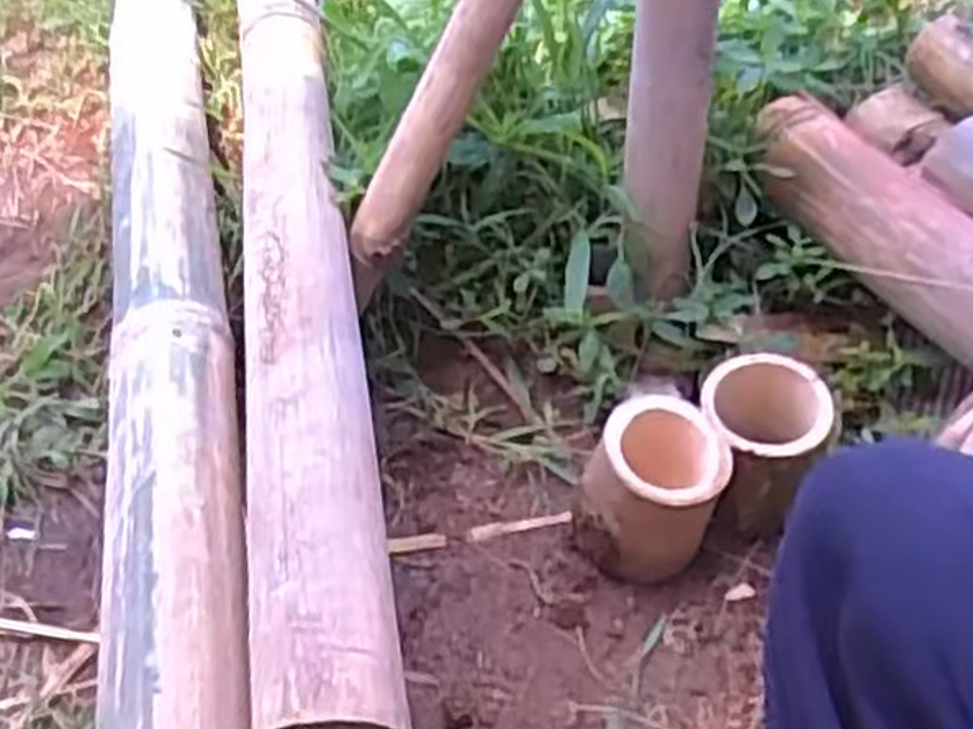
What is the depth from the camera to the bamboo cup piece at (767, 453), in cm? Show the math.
Edge pixels: (768, 353), (768, 536)
True span parallel to the image plane: about 12.2 cm
Span in pixels = 536 - 353 = 183 px
Focal length: about 1120 px
Distance = focal length * true span / span in pixels = 1120 * 12.2 / 183 = 74.7 cm
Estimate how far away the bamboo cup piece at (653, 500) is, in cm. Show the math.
Edge pixels: (688, 400), (612, 577)
True span parallel to the image plane: about 12.5 cm
Span in pixels = sqrt((688 - 612)^2 + (577 - 400)^2) = 193 px
Distance = focal length * true span / span in pixels = 1120 * 12.5 / 193 = 72.5 cm
